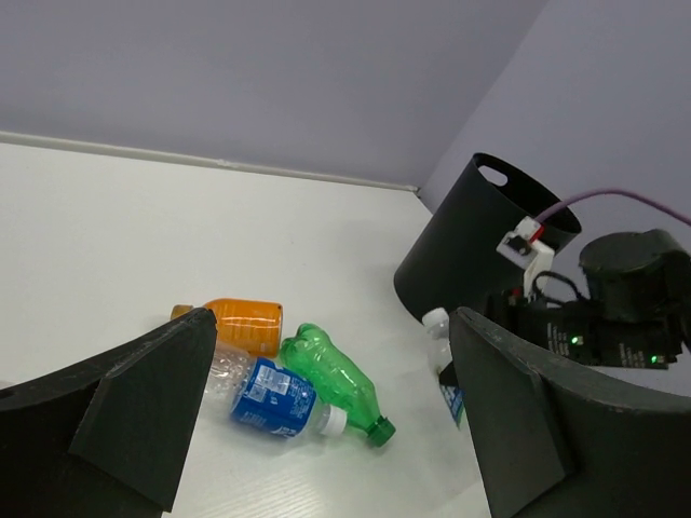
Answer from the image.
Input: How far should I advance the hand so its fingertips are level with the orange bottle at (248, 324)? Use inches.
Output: 6.1 inches
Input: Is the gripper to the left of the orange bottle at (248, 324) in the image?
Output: no
